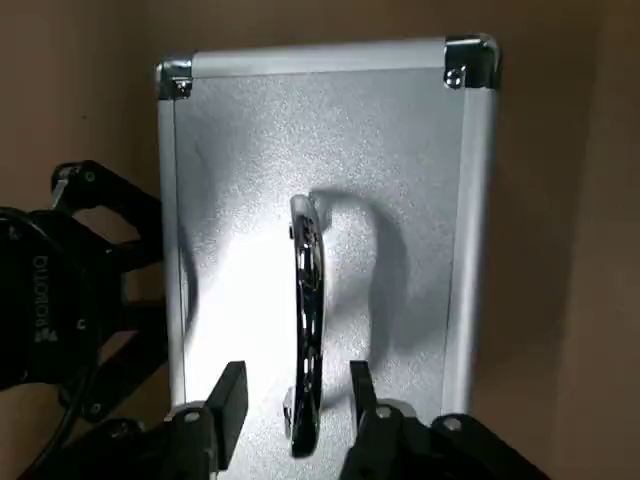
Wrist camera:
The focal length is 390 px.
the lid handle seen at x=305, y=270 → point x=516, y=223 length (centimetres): 22.5
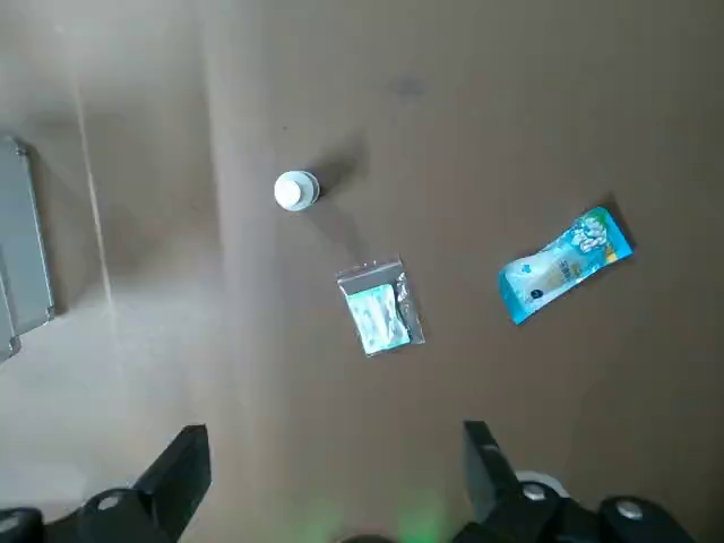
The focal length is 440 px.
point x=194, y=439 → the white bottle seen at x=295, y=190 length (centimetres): 37.7
